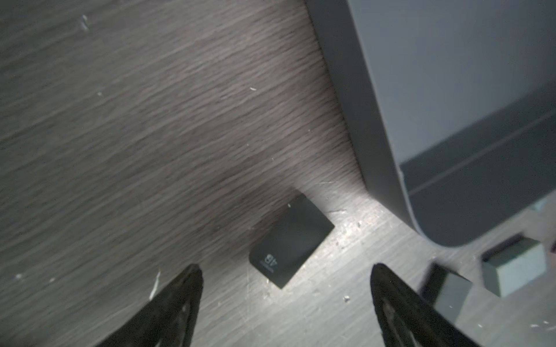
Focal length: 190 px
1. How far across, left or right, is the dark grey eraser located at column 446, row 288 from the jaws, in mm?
Maybe 111 millimetres right.
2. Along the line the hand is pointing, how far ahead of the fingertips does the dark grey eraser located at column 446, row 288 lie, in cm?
About 2.0 centimetres along the axis.
